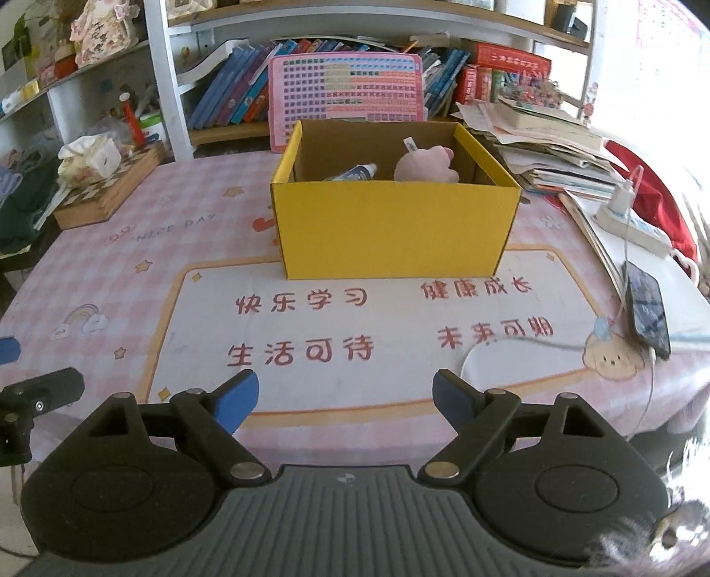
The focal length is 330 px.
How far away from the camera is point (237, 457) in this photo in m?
0.060

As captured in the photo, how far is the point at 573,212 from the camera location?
18.00 inches

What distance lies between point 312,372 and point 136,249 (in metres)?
0.335

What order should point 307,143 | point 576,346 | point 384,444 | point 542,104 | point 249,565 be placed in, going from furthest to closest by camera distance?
point 542,104, point 307,143, point 576,346, point 384,444, point 249,565

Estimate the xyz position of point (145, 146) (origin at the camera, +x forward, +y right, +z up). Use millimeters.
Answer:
(623, -468, 353)

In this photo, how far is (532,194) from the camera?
0.512 metres

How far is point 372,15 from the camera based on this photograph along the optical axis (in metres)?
0.605

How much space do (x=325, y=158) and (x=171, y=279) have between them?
278mm

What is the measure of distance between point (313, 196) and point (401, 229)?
0.090 m

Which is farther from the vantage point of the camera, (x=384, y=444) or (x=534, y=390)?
(x=534, y=390)

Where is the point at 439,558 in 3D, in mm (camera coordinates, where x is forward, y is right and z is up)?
(36, 14, -38)

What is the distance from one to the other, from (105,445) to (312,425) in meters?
0.210

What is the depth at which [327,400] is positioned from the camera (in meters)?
0.264

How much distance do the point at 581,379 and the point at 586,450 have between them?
11.14 inches

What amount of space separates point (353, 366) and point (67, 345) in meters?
0.343

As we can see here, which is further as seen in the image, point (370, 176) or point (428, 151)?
point (370, 176)

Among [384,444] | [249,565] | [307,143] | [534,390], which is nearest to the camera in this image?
[249,565]

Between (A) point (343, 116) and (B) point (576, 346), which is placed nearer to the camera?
(B) point (576, 346)

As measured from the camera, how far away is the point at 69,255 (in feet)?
1.381

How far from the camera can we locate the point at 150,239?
43.1cm

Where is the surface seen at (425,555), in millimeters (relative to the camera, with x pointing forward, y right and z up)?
(36, 12, -38)

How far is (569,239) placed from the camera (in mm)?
422

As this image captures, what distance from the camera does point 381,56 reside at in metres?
0.545
